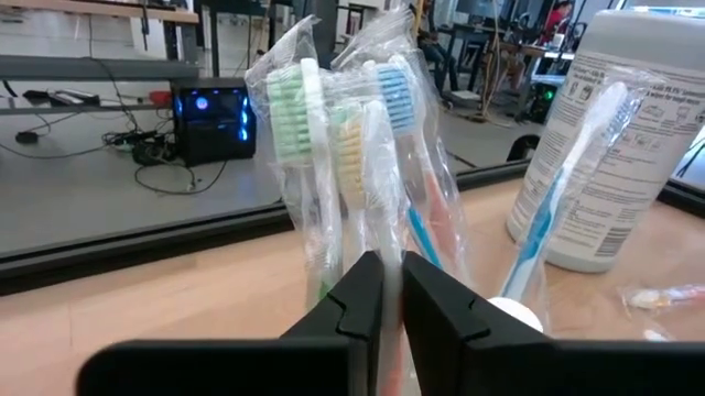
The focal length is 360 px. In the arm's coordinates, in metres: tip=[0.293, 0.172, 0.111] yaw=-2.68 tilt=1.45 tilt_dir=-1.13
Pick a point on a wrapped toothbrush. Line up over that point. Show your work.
Wrapped toothbrush: pixel (369, 165)
Spot straight below the gripper: (388, 263)
Offset right in the image ≈ -0.010 m
Offset up in the image ≈ 0.013 m
Image right, in the arm's axes = (cos(yaw), sin(yaw)) = (cos(-2.68), sin(-2.68)) = (-0.895, -0.445)
Image up, in the arm's axes = (-sin(yaw), cos(yaw)) = (0.445, -0.895)
Move = offset right · image right + offset up · image up = -0.010 · (-0.895, -0.445) + 0.013 · (0.445, -0.895) = (0.015, -0.007) m
New position = tip + move = (0.293, 0.172) + (0.015, -0.007) = (0.308, 0.165) m
Length of the move = √(0.015² + (-0.007)²) = 0.017 m
Already lined up (within 0.02 m)? 0.017 < 0.02, so yes
